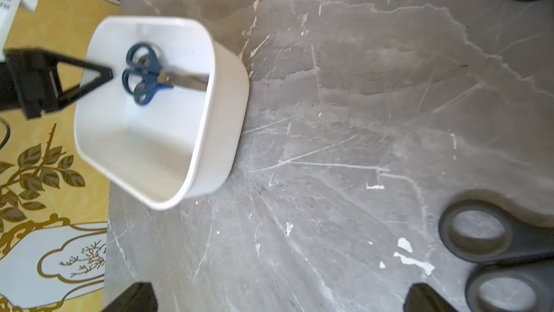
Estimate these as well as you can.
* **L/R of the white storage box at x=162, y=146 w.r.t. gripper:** Left
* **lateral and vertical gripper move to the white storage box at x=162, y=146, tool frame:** 143mm left and 73mm down
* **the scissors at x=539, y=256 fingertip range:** 143mm
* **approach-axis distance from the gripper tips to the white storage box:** 246mm
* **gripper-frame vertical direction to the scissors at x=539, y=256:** Down
